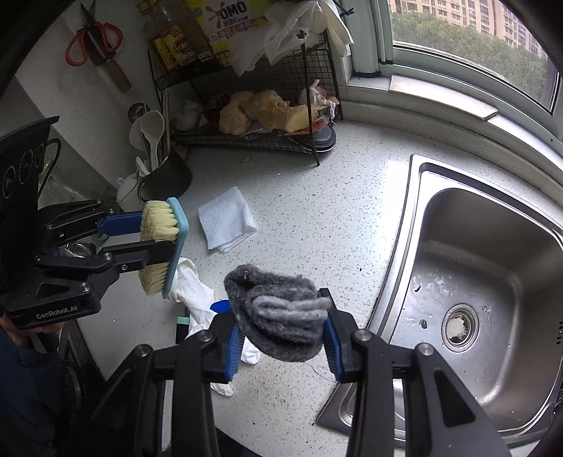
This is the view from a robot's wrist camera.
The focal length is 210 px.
Teleop here, how wide is the white cloth at pixel (x=225, y=218) so I can set the jaws? Give it in inches.
Answer:
Roughly 3.1 inches
Which lies at the greater depth: the yellow scrub brush or the white cloth at pixel (x=225, y=218)?
Answer:
The white cloth
